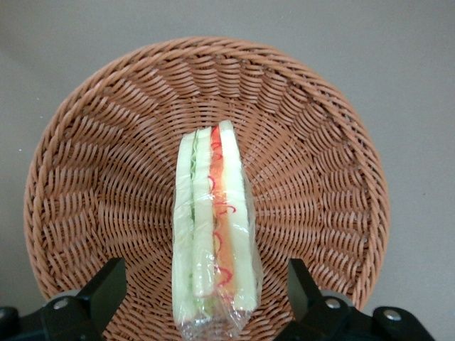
> Determine the lateral and vertical displacement of the end effector required to align it with the round reddish-brown woven wicker basket at pixel column 92, row 177 in the tool frame. A rough figure will do. Use a full sentence.
To aim the arm at the round reddish-brown woven wicker basket at pixel column 92, row 177, jog it 116 mm to the left and 33 mm up.
> How much approach distance remains between the fingertips and the round reddish-brown woven wicker basket at pixel column 92, row 177? A rough figure will do. Use a full sentence.
Moving straight along its axis, the tool tip reaches the level of the round reddish-brown woven wicker basket at pixel column 92, row 177 after 101 mm.
